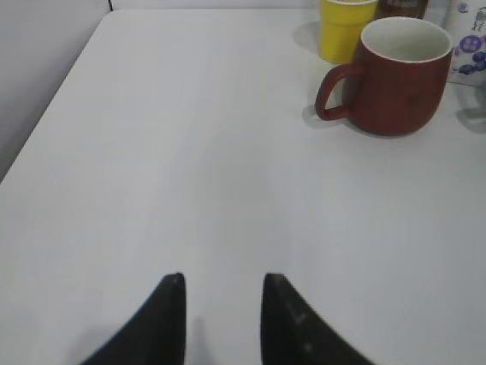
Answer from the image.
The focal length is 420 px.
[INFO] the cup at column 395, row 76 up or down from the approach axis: up
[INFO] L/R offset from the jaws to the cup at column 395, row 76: right: 153 millimetres
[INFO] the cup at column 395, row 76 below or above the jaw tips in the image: above
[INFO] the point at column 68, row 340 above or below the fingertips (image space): below
